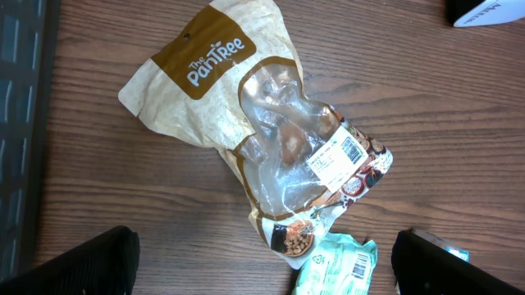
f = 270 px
The sideways correction needed to align the end effector with the barcode label at pixel (x=362, y=261) is 9.9 centimeters to the right.
The fingertips would draw level with the barcode label at pixel (x=362, y=261) after a forward move of 11.7 centimeters.
The off-center distance of the mint-green pack at pixel (x=340, y=265) from the gripper centerline is 7.5 centimeters to the right.
The left/right displacement of the snack bag at pixel (x=212, y=93) relative to the tool tip is 3.8 centimeters to the left.
The fingertips would draw level with the mint-green pack at pixel (x=340, y=265) after a forward move of 11.2 centimeters.
